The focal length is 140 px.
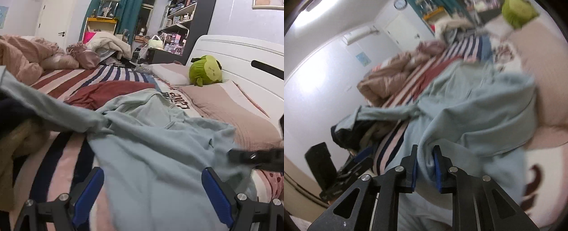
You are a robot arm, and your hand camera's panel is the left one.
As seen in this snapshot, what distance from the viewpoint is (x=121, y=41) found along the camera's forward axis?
1.752 m

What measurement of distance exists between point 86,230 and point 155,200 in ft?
0.374

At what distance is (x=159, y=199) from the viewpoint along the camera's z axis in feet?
0.608

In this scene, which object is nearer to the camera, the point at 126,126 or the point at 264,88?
the point at 126,126

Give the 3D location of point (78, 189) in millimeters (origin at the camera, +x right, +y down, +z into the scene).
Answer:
(-42, 46, 73)

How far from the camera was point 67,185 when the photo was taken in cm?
17.6

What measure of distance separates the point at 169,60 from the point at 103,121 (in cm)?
145.0

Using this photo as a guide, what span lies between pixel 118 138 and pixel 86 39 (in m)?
2.727

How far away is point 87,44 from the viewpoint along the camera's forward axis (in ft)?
5.346

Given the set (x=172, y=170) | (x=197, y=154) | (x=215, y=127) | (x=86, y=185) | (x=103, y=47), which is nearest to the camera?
(x=86, y=185)

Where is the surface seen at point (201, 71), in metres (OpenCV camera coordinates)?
(0.376, -0.291, 0.795)

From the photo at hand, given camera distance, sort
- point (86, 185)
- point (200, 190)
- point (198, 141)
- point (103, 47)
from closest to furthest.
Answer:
point (86, 185) < point (200, 190) < point (198, 141) < point (103, 47)

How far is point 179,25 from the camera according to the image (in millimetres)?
1540

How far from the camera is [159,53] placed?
4.864ft

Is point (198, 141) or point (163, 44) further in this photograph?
point (163, 44)

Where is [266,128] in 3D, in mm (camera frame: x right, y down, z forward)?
(471, 35, 364)

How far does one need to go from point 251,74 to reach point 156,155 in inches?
35.55

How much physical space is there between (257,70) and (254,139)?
24.74 inches

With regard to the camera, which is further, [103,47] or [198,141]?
[103,47]

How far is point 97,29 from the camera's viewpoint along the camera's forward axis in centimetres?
234.7

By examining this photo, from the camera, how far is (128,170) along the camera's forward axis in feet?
0.752

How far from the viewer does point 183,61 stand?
1548mm

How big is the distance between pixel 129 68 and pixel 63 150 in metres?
1.393
